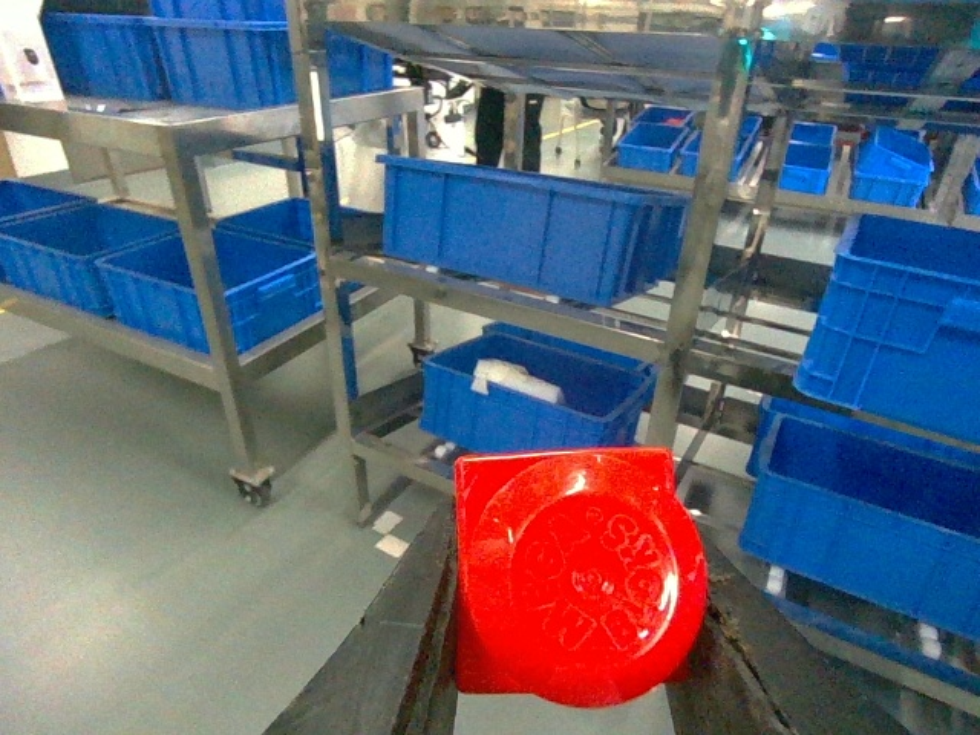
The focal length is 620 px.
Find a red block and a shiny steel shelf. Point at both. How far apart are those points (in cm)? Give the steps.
Red block: at (581, 574), depth ≈ 7.0 cm
Shiny steel shelf: at (506, 299), depth ≈ 96.9 cm
Gap in the image plane ≈ 15.5 cm
Depth gap = 96.9 - 7.0 = 89.9 cm
Distance = sqrt(gap in the image plane^2 + depth gap^2) = sqrt(15.5^2 + 89.9^2) = 91.2 cm
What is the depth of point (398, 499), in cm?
155.2
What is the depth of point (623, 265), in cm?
94.0
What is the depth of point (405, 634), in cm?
7.0
